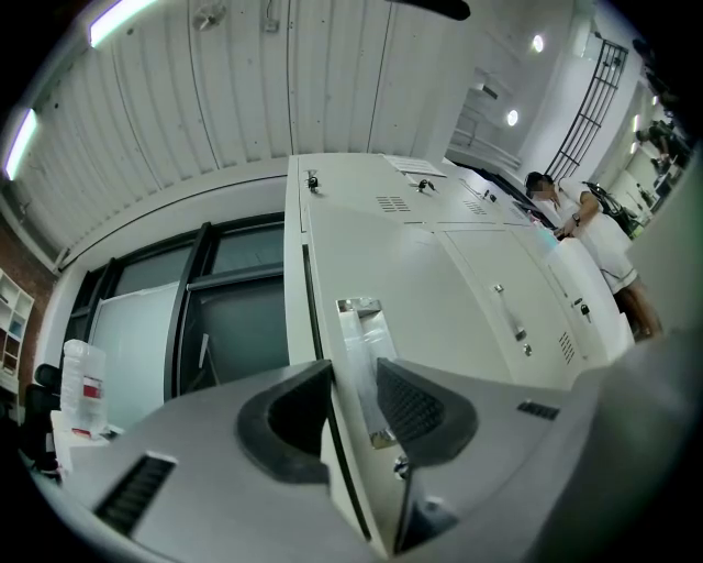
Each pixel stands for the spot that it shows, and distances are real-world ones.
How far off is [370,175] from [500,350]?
1.668ft

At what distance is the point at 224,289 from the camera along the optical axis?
1011 mm

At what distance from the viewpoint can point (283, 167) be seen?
1224 mm

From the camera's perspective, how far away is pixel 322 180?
15.41 inches

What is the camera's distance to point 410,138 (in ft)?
4.372

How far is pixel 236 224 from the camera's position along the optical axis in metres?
1.352

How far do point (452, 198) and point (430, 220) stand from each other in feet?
0.616

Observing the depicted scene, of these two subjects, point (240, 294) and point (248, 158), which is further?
point (248, 158)

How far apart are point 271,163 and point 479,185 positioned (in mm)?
1581

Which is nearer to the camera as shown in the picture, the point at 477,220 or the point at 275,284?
the point at 477,220

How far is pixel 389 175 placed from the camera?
0.450 metres

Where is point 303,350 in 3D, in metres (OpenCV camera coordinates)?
(-0.056, 0.080, 0.176)

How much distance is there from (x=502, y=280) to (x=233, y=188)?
5.776 feet

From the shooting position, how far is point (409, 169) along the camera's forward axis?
496mm

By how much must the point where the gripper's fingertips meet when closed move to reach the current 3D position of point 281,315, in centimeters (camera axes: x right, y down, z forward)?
(-45.7, 16.8, 88.3)

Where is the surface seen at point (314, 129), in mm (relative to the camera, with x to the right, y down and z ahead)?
(-329, -1319, 1128)

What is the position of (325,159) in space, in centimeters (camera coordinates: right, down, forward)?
(-9.0, -40.3, 48.0)

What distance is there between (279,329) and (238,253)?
85.4 centimetres

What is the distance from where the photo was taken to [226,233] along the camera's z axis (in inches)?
54.46

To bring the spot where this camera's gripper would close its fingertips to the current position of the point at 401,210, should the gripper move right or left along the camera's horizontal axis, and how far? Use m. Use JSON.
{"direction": "right", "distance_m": 0.101}

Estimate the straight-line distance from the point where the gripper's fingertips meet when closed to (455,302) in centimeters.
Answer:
18.6

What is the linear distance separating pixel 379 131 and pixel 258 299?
1.797 metres

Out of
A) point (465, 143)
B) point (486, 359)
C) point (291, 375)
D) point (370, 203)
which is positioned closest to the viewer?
point (291, 375)

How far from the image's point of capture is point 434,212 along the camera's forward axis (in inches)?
14.17

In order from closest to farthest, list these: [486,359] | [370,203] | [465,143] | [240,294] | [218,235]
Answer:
[486,359] < [370,203] < [240,294] < [218,235] < [465,143]

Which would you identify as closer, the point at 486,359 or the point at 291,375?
the point at 291,375

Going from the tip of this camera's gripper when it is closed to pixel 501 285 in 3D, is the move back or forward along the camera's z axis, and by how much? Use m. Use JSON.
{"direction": "forward", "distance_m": 0.150}
